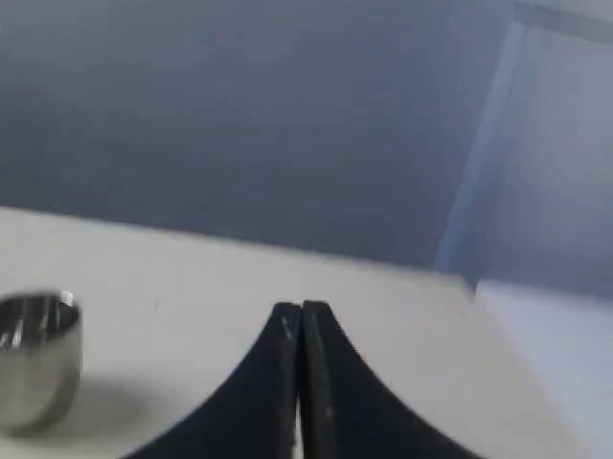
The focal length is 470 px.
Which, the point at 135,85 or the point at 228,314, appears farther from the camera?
the point at 135,85

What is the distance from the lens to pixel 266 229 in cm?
87.8

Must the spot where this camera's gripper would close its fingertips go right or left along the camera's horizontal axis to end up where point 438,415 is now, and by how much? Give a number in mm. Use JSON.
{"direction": "right", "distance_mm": 133}

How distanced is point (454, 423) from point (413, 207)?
1.521ft

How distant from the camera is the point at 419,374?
1.743 feet

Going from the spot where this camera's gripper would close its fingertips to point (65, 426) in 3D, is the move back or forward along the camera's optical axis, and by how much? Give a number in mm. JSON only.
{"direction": "forward", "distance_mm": 245}

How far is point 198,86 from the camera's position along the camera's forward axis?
0.796m

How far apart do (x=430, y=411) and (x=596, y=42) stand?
0.649 metres

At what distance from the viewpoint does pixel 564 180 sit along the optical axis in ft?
2.759

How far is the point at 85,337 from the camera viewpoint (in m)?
0.467

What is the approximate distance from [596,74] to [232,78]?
0.601 metres

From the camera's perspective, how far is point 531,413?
510 mm

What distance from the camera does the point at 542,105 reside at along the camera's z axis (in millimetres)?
801

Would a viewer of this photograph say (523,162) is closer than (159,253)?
No

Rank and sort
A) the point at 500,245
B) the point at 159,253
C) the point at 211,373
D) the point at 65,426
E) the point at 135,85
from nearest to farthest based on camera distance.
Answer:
the point at 65,426 < the point at 211,373 < the point at 159,253 < the point at 135,85 < the point at 500,245

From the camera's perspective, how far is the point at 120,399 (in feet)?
1.323

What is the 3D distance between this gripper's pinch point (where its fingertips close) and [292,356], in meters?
0.032

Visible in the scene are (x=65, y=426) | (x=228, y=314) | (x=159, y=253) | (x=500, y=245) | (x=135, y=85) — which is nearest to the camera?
(x=65, y=426)

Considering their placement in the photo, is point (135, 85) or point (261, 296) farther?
point (135, 85)

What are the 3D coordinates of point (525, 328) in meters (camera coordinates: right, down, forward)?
(0.321, 0.174, 0.695)

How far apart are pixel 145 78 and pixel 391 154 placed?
0.441m

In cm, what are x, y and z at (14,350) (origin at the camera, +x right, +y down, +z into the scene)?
(-19.5, 9.5, 32.1)

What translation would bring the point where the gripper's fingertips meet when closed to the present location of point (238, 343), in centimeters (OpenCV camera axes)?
(-7.2, 11.3, 39.0)

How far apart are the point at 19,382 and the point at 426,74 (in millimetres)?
716

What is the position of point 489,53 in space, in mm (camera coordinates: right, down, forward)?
(310, -263, 798)

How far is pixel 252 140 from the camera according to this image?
0.823 metres

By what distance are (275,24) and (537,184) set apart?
53.3 cm
